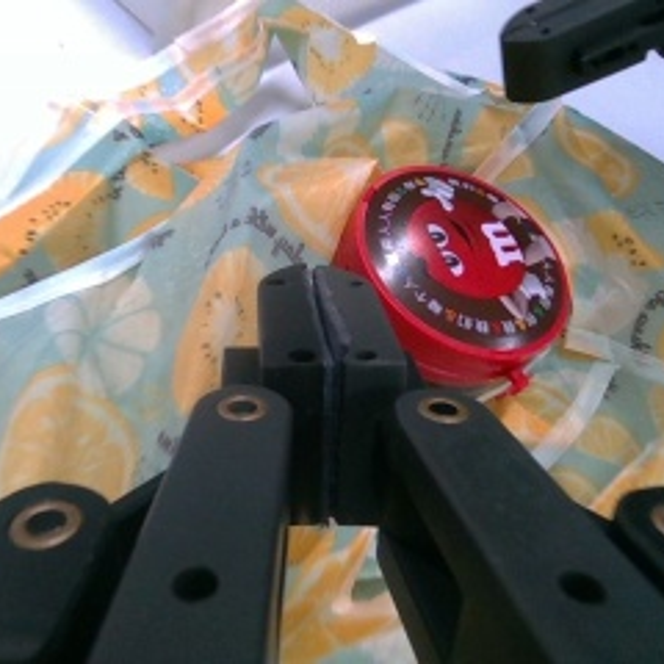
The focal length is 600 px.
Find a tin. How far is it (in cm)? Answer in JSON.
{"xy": [466, 272], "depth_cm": 15.6}
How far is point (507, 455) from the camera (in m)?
0.07
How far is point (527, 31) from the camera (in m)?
0.18
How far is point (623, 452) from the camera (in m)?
0.20
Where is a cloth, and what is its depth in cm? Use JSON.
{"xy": [26, 416], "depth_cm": 13.9}
